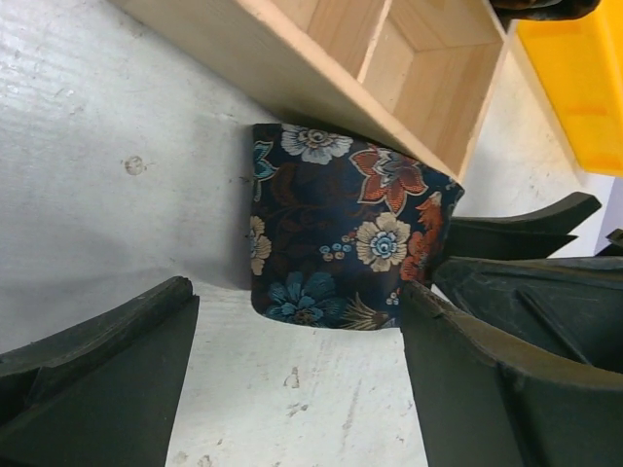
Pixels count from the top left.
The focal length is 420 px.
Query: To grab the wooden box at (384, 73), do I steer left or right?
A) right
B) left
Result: A)
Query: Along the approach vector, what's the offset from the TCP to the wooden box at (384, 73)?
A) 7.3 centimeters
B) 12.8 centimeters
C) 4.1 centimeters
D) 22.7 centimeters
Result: B)
